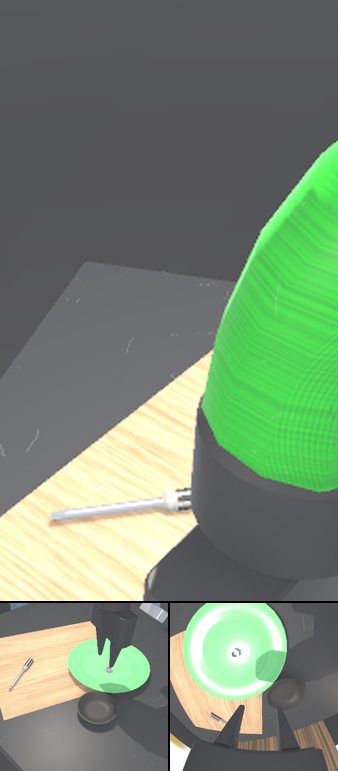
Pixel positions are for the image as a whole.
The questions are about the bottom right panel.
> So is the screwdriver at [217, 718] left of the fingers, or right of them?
left
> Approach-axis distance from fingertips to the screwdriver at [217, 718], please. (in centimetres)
8.8
